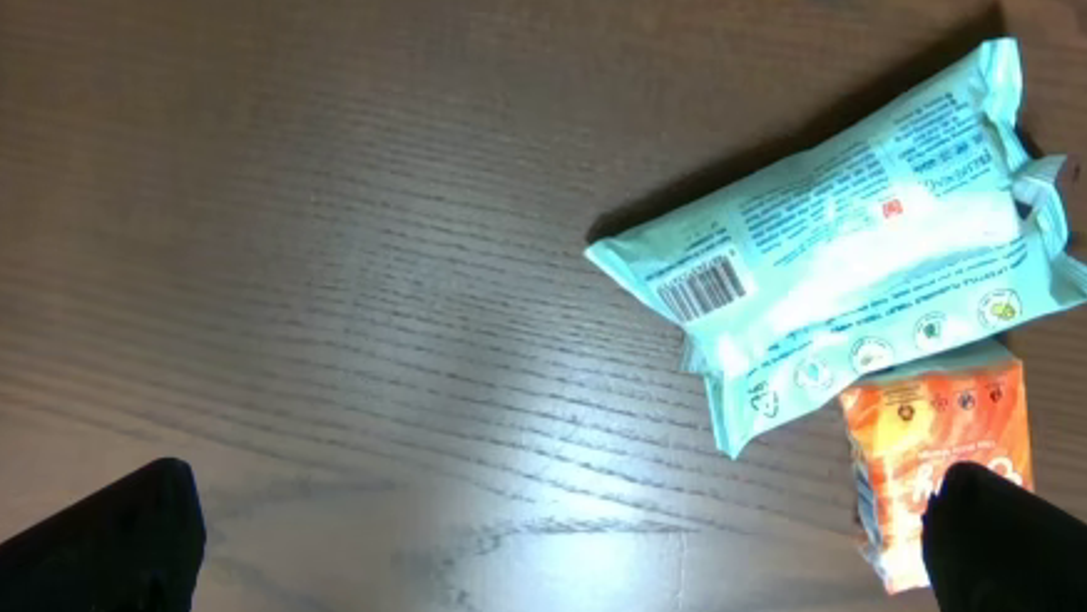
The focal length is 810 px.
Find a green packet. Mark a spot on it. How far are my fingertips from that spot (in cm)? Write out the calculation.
Where the fingertips would meet: at (547, 508), depth ~ 9.5 cm
Green packet: at (874, 255), depth ~ 22.9 cm
Ahead = object depth - fingertip depth = 22.9 - 9.5 = 13.4 cm
Right of the fingertips ~ 9.1 cm
Down from the fingertips ~ -2.4 cm
Straight-line distance = sqrt(ahead**2 + right**2 + down**2) = sqrt(13.4**2 + 9.1**2 + (-2.4)**2) = 16.4 cm
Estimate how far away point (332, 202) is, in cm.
25.8
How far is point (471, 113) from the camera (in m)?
0.248
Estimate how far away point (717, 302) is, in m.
0.237
